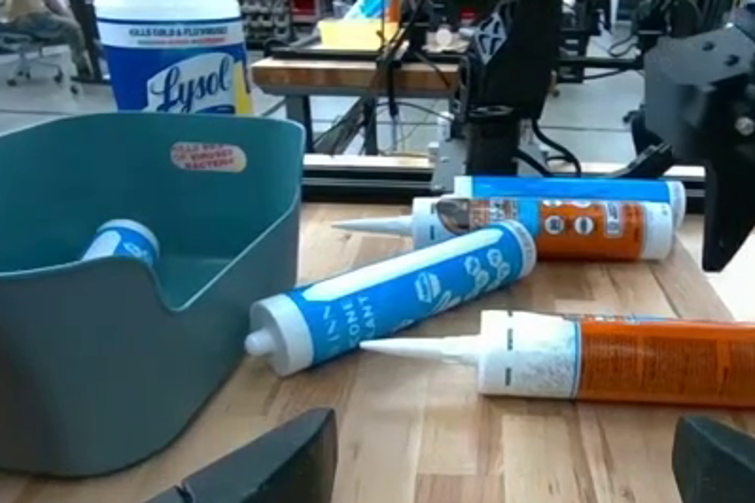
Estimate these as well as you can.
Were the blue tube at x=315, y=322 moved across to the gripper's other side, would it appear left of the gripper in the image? no
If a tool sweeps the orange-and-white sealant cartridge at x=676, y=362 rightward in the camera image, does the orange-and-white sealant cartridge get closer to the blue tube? no
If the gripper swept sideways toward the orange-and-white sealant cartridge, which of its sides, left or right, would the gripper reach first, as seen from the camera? left
